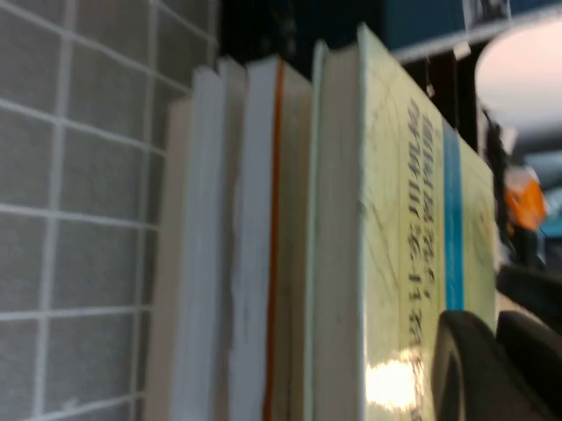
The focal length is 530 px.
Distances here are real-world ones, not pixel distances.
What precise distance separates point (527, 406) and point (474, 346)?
0.019 meters

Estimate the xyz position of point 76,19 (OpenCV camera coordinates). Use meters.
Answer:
(-0.097, -0.096, 0.259)

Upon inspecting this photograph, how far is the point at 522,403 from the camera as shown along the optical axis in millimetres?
76

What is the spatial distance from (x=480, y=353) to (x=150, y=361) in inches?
7.86

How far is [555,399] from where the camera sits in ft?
0.287

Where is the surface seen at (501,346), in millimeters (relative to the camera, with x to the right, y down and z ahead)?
(41, 23, 97)

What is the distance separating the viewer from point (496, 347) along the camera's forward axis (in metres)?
0.093

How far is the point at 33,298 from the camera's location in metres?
0.214

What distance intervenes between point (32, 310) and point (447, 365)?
0.171m

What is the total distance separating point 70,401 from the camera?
0.220 meters

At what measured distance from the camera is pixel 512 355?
0.326 feet

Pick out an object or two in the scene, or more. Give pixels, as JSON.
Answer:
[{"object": "book", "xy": [413, 220]}]

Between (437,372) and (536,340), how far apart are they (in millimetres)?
22

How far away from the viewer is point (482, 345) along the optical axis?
94 mm

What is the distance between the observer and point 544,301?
0.398 m
